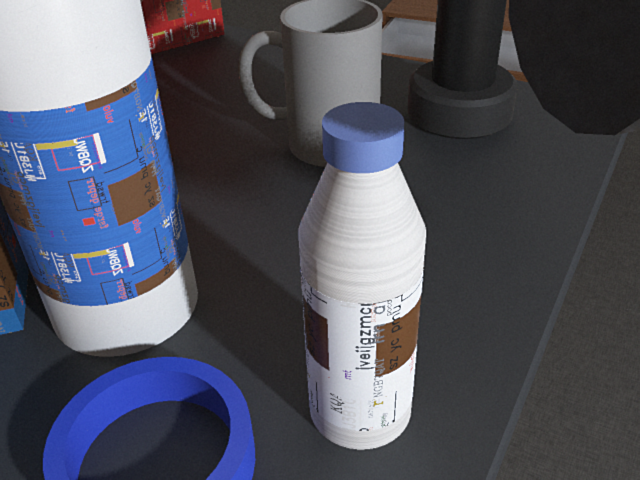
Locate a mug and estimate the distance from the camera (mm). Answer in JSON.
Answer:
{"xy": [319, 66], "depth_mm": 478}

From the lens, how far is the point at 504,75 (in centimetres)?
56.7

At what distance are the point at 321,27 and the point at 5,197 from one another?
0.293 meters

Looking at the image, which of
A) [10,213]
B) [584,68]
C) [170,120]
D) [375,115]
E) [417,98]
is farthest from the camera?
[170,120]

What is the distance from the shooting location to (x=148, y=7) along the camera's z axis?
2.229 feet

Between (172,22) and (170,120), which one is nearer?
(170,120)

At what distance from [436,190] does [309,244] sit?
253 mm

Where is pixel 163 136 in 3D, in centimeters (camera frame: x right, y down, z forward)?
(-7.9, -5.2, 34.4)

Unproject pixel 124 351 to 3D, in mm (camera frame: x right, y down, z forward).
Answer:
(-110, 63, 383)

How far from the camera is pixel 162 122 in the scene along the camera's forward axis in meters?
0.343

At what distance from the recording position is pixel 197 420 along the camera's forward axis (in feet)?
1.144

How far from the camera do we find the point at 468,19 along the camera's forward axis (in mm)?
509

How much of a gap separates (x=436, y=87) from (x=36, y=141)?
348 mm

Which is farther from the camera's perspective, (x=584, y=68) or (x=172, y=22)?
(x=172, y=22)

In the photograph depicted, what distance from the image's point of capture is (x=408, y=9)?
1.936 m

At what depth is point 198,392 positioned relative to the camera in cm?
34.9

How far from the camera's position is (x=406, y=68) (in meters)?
0.663
